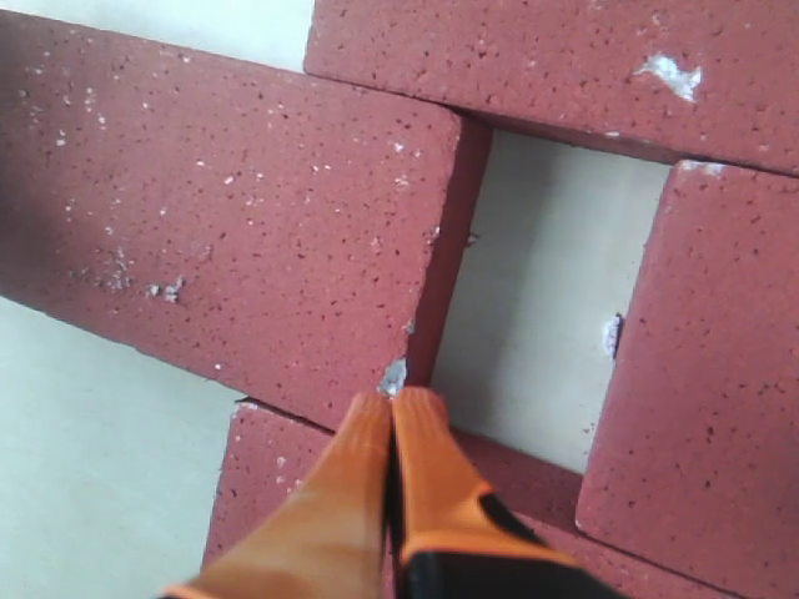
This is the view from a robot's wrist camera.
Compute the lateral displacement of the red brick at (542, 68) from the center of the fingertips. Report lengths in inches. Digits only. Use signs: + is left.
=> -1.8
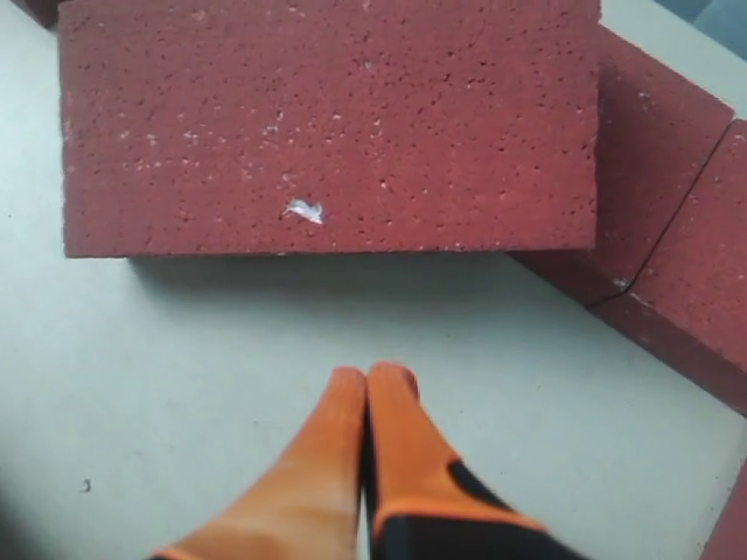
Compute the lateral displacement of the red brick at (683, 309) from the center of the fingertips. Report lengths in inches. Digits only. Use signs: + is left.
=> -5.8
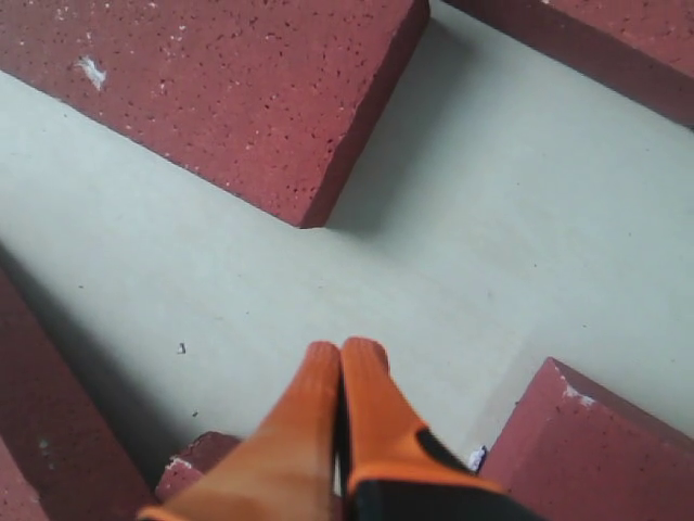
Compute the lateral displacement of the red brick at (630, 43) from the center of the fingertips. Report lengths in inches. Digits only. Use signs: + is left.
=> -4.3
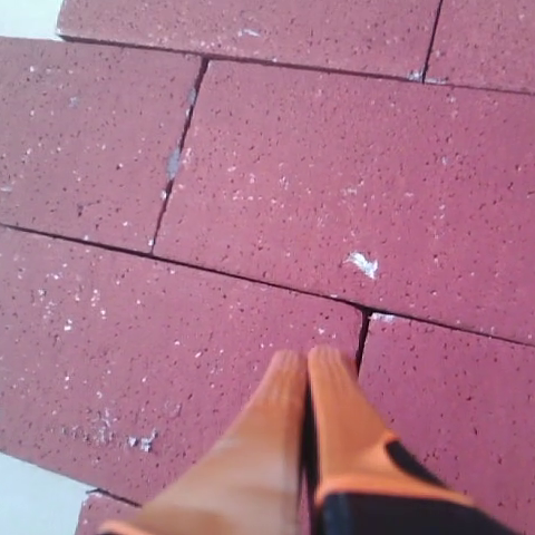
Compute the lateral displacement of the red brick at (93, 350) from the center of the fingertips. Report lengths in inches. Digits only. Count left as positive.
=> +4.6
